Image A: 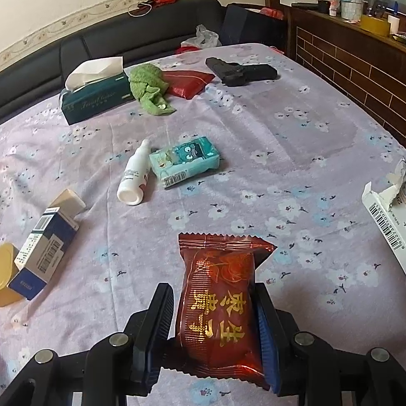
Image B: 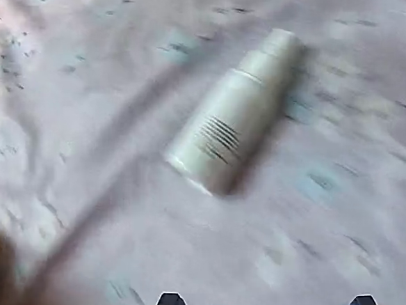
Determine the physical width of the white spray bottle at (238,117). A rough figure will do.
about 4 cm

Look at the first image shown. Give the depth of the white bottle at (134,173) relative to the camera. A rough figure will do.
about 27 cm

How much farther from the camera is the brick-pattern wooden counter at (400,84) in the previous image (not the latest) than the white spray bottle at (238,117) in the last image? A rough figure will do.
31 cm

